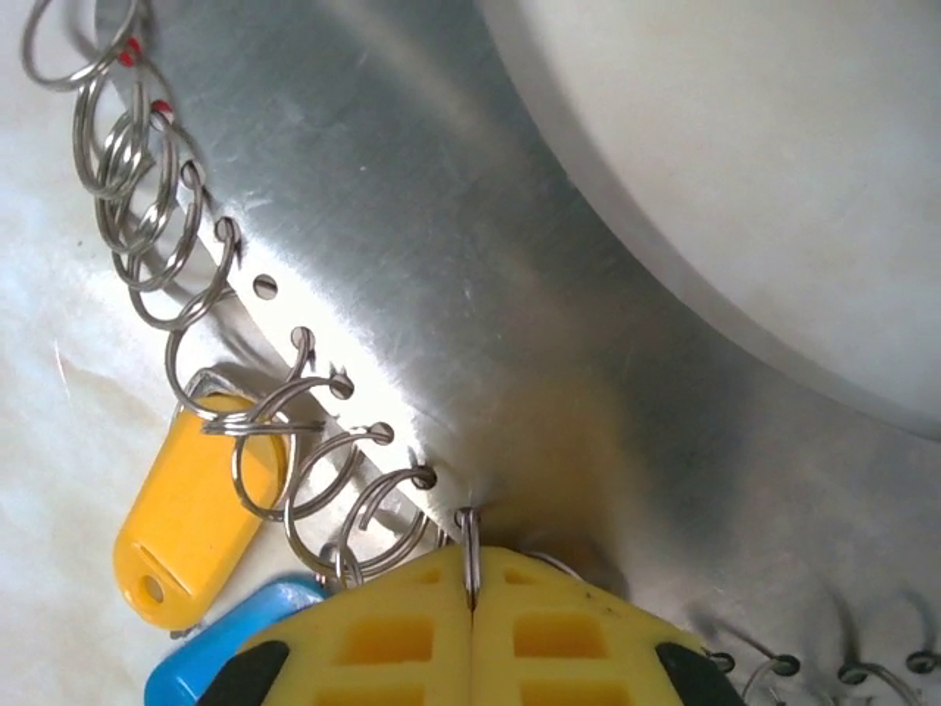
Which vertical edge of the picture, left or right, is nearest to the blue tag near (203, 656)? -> left
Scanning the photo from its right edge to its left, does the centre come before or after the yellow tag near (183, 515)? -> before
